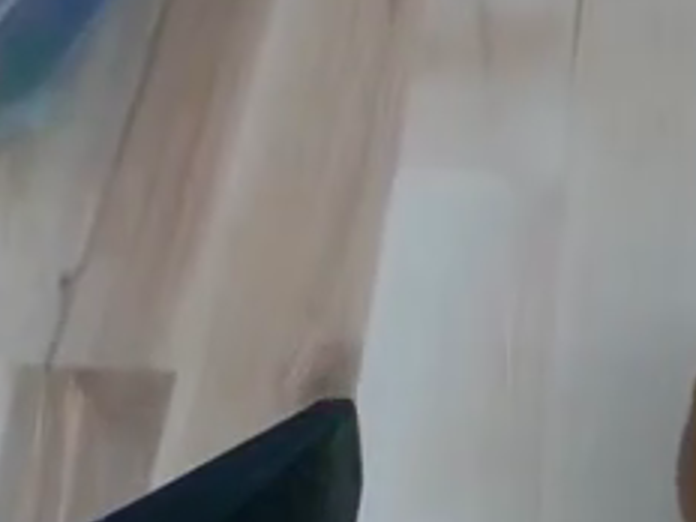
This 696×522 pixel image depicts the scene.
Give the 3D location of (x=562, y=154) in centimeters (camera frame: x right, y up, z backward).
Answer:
(5.5, 2.7, -24.4)

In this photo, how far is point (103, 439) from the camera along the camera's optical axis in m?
0.239

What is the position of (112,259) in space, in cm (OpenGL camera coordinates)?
(-5.7, 0.0, -26.3)

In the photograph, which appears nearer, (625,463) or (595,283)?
(625,463)

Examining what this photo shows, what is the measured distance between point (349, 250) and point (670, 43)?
103 mm

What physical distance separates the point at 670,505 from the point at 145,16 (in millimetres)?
203

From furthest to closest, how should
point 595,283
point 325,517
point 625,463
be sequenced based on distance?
point 595,283, point 625,463, point 325,517

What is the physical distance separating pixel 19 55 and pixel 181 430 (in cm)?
10.9

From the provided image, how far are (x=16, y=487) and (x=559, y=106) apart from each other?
15.8 centimetres

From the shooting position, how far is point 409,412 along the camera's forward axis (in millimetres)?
222

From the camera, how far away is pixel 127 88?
0.289 meters

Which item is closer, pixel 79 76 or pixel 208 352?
pixel 208 352

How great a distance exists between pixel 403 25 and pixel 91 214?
9.7cm

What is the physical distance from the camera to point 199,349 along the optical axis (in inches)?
9.60

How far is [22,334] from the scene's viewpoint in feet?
0.849

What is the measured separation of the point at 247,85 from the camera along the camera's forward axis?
0.918 feet

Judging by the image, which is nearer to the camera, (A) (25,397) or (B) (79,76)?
(A) (25,397)

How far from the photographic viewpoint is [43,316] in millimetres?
260

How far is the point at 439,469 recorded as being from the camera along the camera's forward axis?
21.4 cm

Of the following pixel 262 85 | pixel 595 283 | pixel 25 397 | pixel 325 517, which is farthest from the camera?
pixel 262 85

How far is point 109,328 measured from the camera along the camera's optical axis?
0.253 metres

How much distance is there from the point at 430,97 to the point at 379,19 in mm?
32

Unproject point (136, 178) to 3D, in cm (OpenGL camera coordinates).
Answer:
(-5.4, 2.2, -27.4)
